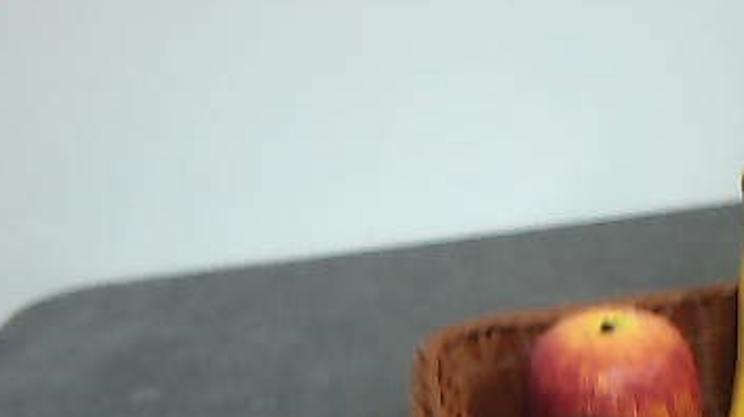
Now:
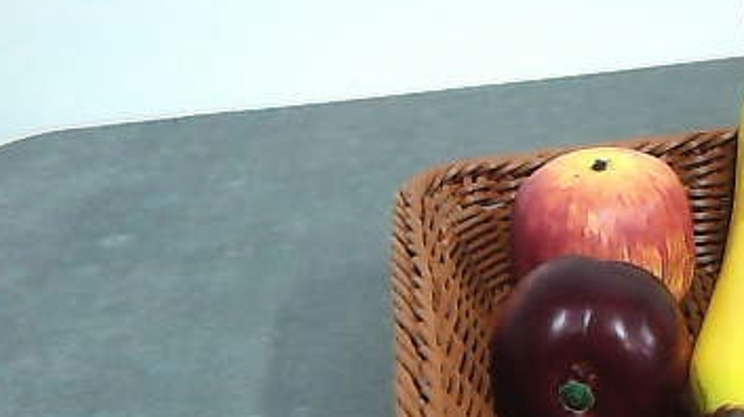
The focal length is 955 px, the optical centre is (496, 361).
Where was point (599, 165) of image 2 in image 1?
[607, 327]
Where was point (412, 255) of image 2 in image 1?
[429, 415]
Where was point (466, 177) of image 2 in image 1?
[481, 337]
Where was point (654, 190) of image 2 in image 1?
[659, 350]
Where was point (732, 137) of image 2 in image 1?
[733, 295]
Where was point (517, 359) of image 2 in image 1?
out of view
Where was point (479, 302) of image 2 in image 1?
out of view
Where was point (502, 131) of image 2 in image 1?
[515, 278]
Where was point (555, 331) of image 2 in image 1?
out of view
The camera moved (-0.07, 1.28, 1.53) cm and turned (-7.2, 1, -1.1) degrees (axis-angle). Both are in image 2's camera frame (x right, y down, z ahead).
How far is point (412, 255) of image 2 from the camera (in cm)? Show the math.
Same point in image 1: (429, 415)
Lens distortion: small
With the camera's turn undone = (429, 415) rotated by (7.2, -1, 1.1) degrees = (412, 293)
Shift in y = 293 − 255 = 38 px
Pixels from centre = 293 − 361 = -68 px
Depth = (focal length × move down − pixels from centre × move ahead) ÷ shift = (955 × 1.28 − (-68) × 1.53) ÷ 38 = (1222.4 − (-104.04)) ÷ 38 = 1326.44 ÷ 38 = 34.9 cm
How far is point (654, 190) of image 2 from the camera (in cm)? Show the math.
Same point in image 1: (659, 350)
Lens distortion: small
With the camera's turn undone = (659, 350) rotated by (7.2, -1, 1.1) degrees = (645, 232)
Shift in y = 232 − 190 = 42 px
Pixels from centre = 232 − 361 = -129 px
Depth = (focal length × move down − pixels from centre × move ahead) ÷ shift = (955 × 1.28 − (-129) × 1.53) ÷ 42 = (1222.4 − (-197.37)) ÷ 42 = 1419.77 ÷ 42 = 33.8 cm
